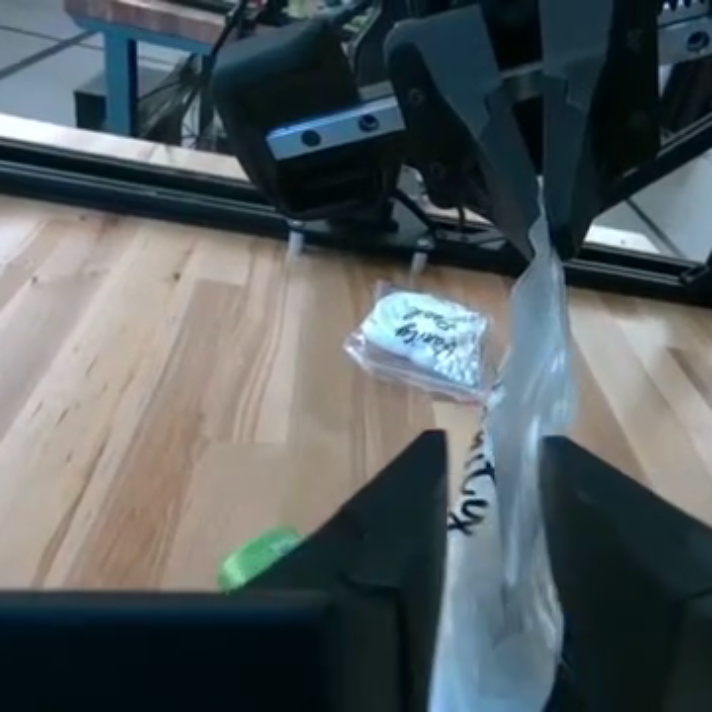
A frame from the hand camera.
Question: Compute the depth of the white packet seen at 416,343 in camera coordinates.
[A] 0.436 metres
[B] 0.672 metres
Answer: [A]

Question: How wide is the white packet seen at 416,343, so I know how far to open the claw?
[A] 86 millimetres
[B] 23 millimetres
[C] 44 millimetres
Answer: [A]

